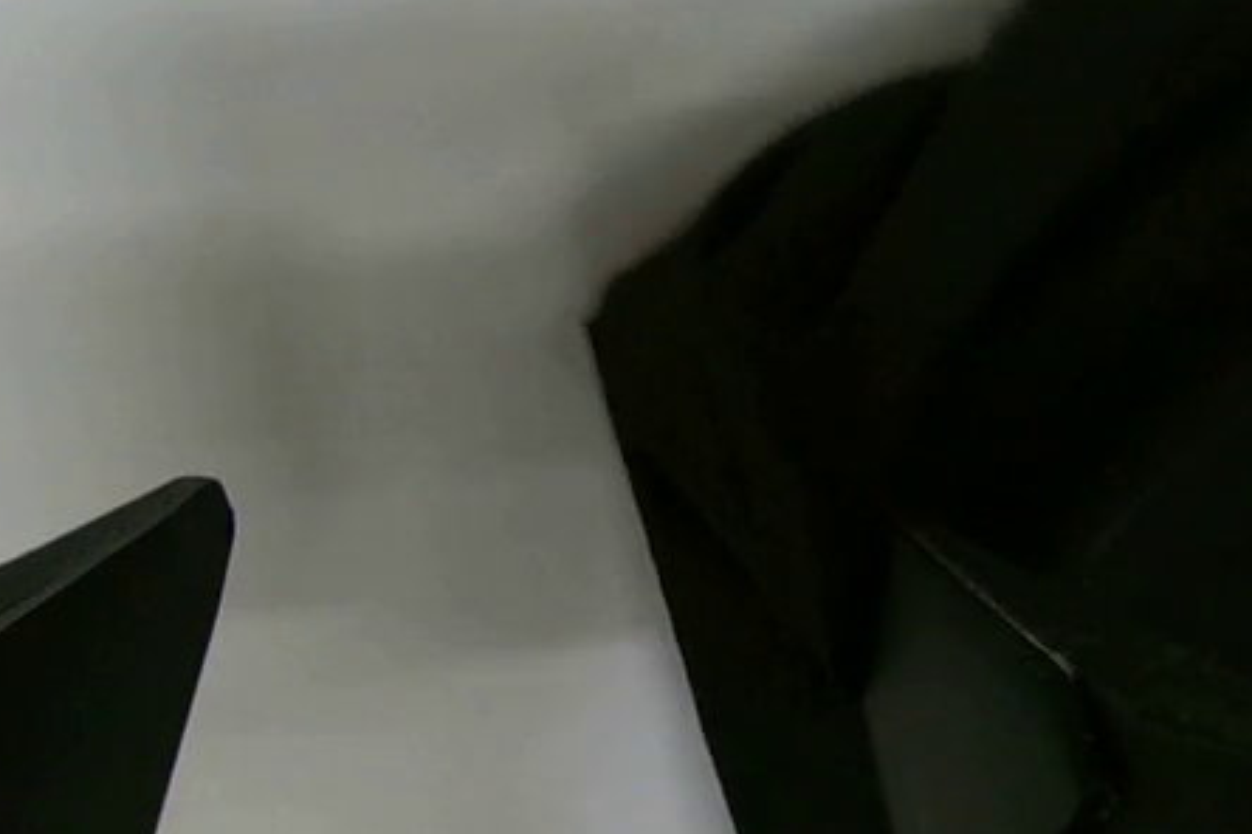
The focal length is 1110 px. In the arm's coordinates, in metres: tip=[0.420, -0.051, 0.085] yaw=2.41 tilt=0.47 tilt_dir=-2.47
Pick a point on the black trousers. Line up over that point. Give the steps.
Black trousers: pixel (1151, 257)
Going straight down, the gripper lands at: (510, 313)
Offset right in the image ≈ 0.111 m
Offset up in the image ≈ 0.018 m
Image right, in the arm's axes = (cos(yaw), sin(yaw)) = (cos(2.41), sin(2.41)) = (-0.744, 0.668)
Image up, in the arm's axes = (-sin(yaw), cos(yaw)) = (-0.668, -0.744)
Move = offset right * image right + offset up * image up = 0.111 * (-0.744, 0.668) + 0.018 * (-0.668, -0.744) = (-0.095, 0.061) m
Goal = tip + move = (0.420, -0.051) + (-0.095, 0.061) = (0.325, 0.010) m
Length of the move = sqrt((-0.095)^2 + 0.061^2) = 0.113 m
Lined up already (within 0.02 m)? 0.113 >= 0.02, so no
